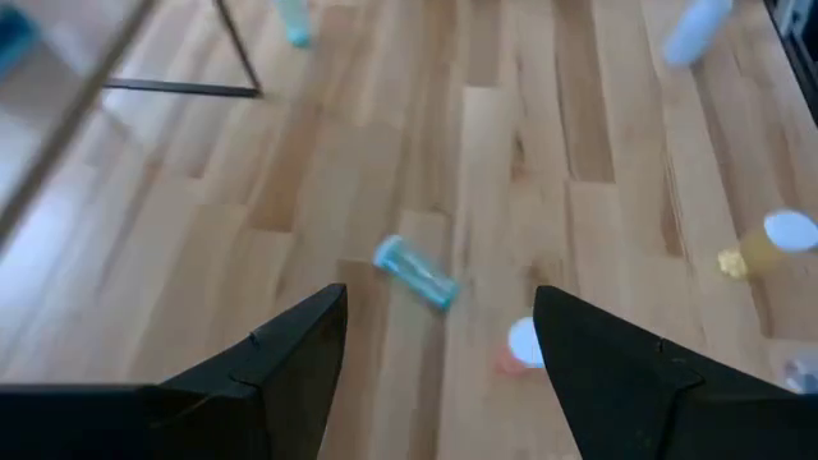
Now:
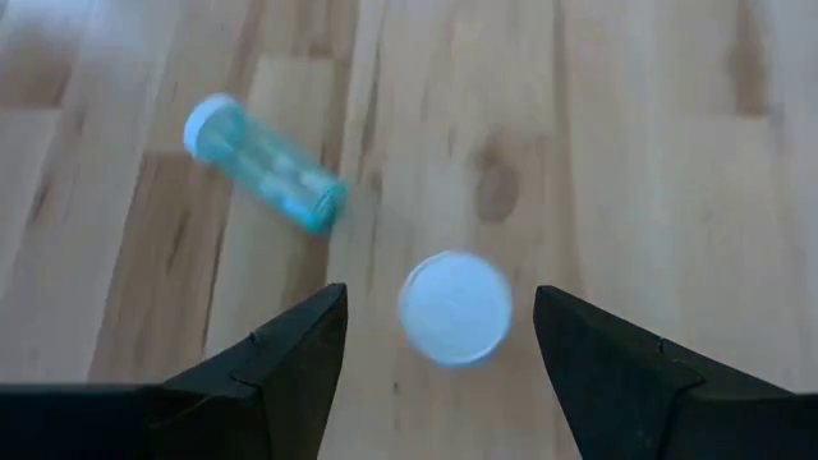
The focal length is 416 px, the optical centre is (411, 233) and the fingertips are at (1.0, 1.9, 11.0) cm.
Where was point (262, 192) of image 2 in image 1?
[411, 287]
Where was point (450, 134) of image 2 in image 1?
[511, 258]
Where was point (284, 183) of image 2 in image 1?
[424, 282]
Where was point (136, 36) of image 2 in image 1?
[332, 194]
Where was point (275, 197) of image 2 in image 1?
[419, 290]
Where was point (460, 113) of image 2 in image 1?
[516, 247]
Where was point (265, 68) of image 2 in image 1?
[406, 216]
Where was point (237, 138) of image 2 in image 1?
[401, 258]
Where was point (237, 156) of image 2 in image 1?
[396, 267]
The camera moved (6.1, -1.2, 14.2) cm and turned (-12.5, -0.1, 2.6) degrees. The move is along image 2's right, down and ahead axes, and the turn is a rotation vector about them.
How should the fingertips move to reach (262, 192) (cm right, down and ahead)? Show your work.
Match in image 1: (411, 287)
Lens distortion: small
Corrected for the turn = (411, 287) rotated by (12.5, 0.1, -2.6) degrees = (412, 196)
Disparity in x = 412 - 262 = 150 px
Pixels from centre = 412 - 411 = 1 px
Depth = (focal length * move right - pixels from centre * move ahead) / disparity = (416 * 6.1 - 1 * 14.2) / 150 = (2537.6 - 14.2) / 150 = 2523.4 / 150 = 16.8 cm
Right of the camera = (x - centre x) * depth / focal length = (262 - 411) * 16.8 / 416 = -6.0 cm
Down from the camera = (y - centre y) * depth / focal length = (192 - 233) * 16.8 / 416 = -1.7 cm
From the fingertips = (right, down, depth) - fingertips = (-6.0, -1.7, 16.8) - (1.0, 1.9, 11.0) = (-7.0, -3.6, 5.8) cm
Between the fingers? no
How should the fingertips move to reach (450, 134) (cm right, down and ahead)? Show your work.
Match in image 1: (511, 258)
Lens distortion: small
Corrected for the turn = (511, 258) rotated by (12.5, 0.1, -2.6) degrees = (512, 162)
Disparity in x = 512 - 450 = 62 px
Pixels from centre = 512 - 411 = 101 px
Depth = (focal length * move right - pixels from centre * move ahead) / disparity = (416 * 6.1 - 101 * 14.2) / 62 = (2537.6 - 1434.2) / 62 = 1103.4 / 62 = 17.8 cm
Right of the camera = (x - centre x) * depth / focal length = (450 - 411) * 17.8 / 416 = 1.7 cm
Down from the camera = (y - centre y) * depth / focal length = (134 - 233) * 17.8 / 416 = -4.2 cm
From the fingertips = (right, down, depth) - fingertips = (1.7, -4.2, 17.8) - (1.0, 1.9, 11.0) = (0.7, -6.1, 6.8) cm
Between the fingers? no
